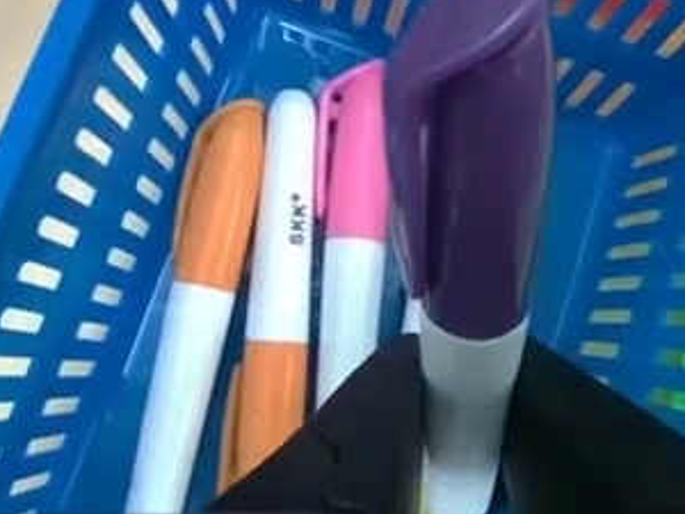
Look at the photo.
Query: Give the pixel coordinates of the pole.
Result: Pole not found
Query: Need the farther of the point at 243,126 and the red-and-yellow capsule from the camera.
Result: Not in this picture
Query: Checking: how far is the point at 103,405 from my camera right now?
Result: 14.8 cm
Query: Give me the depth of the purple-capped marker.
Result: 7.1 cm
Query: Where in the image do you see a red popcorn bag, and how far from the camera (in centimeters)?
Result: Not in view
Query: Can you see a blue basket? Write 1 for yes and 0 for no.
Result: 1
